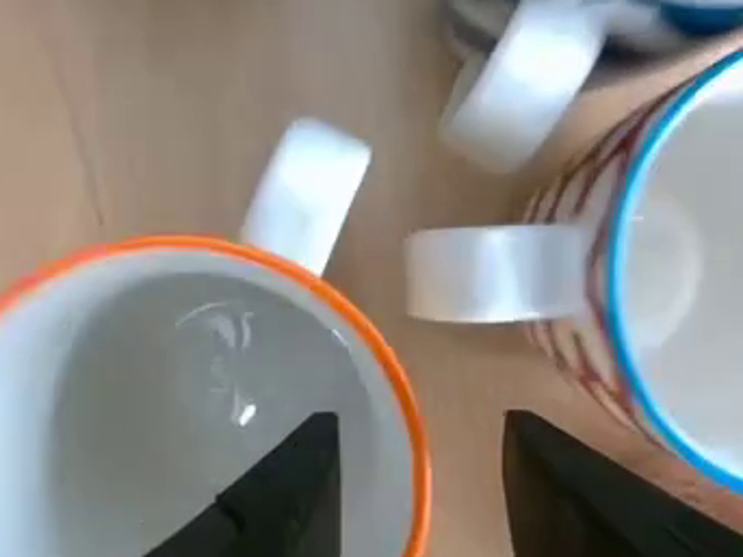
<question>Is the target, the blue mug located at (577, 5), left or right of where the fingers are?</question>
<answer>right</answer>
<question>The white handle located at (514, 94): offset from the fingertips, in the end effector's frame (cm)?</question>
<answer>1.7 centimeters right, 5.0 centimeters up, 3.8 centimeters forward</answer>
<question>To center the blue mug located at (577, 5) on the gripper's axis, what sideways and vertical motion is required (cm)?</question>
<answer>2.7 centimeters right, 6.5 centimeters up</answer>
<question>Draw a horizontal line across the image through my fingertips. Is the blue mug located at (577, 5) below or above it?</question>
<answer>above</answer>
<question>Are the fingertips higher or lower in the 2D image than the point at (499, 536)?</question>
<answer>higher</answer>
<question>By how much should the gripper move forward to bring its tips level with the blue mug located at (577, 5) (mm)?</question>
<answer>38 millimeters</answer>
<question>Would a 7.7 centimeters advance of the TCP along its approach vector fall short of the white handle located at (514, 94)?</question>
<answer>no</answer>
